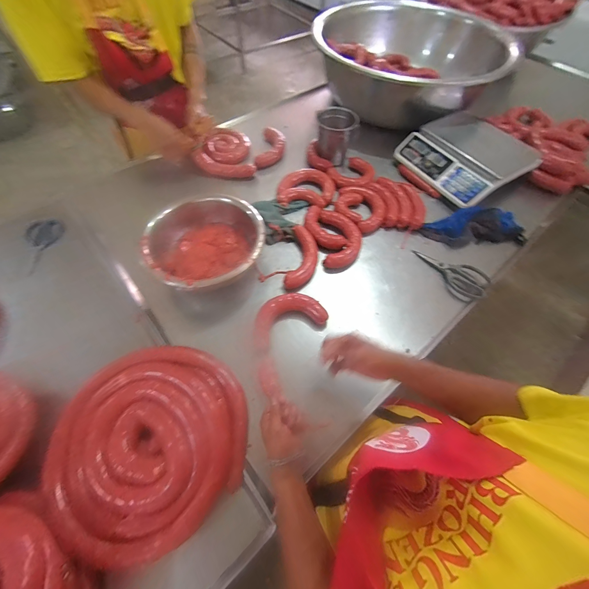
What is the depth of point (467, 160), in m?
0.84
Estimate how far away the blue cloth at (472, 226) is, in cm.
77.1
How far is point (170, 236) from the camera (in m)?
0.61
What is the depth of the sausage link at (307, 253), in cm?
72.1
